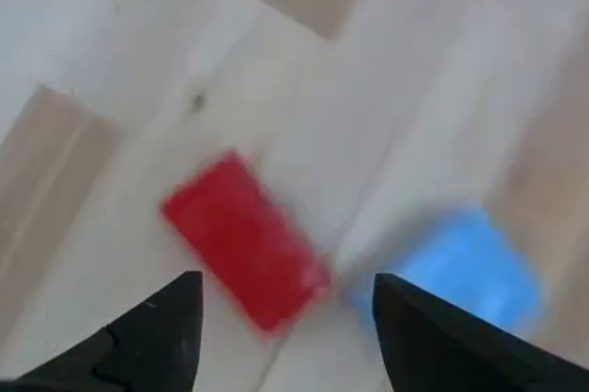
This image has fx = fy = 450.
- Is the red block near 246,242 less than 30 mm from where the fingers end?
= No.
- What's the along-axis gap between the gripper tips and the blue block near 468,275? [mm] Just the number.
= 43
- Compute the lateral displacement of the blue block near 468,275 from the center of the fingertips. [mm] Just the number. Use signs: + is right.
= 67
